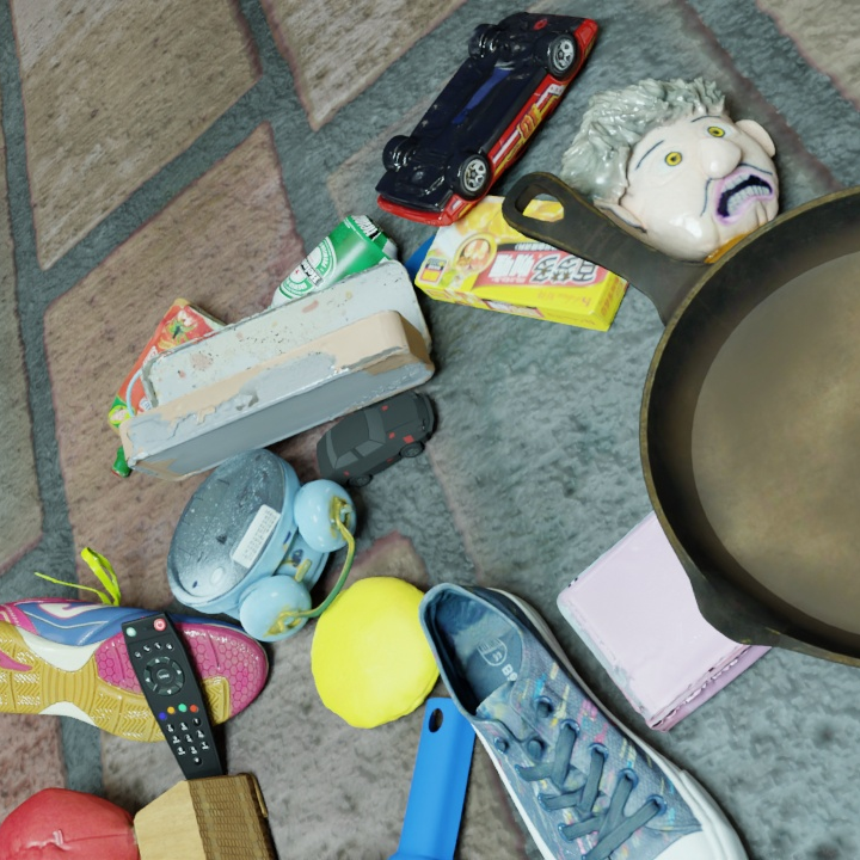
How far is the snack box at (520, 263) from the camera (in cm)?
72.9
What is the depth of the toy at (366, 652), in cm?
67.3
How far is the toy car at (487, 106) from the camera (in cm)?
77.5
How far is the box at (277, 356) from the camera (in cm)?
75.2
